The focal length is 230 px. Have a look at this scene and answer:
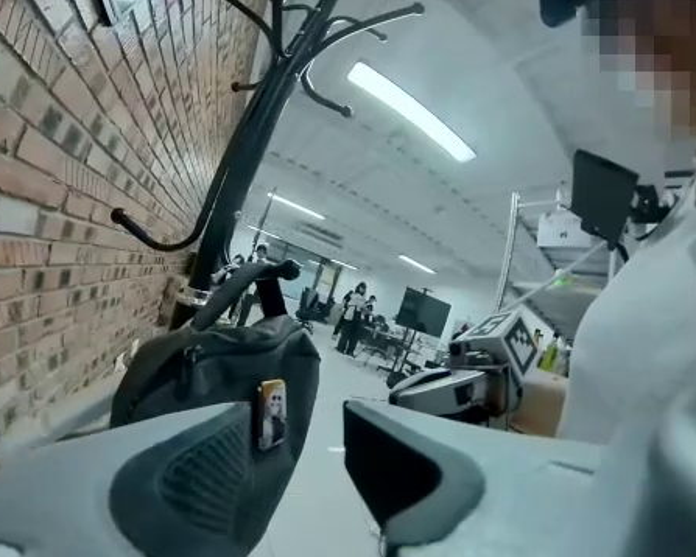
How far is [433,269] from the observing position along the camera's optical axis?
16.020ft

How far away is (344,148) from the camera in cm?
289.9

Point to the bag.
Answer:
(215, 367)

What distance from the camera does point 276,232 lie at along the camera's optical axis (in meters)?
4.278

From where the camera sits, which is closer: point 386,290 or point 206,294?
point 206,294

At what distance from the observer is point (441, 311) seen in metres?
4.303

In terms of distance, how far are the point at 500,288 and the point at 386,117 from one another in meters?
1.960

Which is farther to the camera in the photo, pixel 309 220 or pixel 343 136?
pixel 309 220

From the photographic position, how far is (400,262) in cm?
485.8

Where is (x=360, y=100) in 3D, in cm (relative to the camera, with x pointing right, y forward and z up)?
(17.9, 202.8, 172.6)

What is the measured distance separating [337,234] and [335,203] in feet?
1.941

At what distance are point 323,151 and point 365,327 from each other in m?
3.058

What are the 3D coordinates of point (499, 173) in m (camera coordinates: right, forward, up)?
(1.732, 2.431, 1.186)

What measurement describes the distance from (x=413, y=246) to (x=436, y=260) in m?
0.603

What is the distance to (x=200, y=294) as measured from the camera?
26.8 centimetres

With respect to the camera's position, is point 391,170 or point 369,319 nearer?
point 391,170

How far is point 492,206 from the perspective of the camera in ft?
10.088

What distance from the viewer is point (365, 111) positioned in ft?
7.117
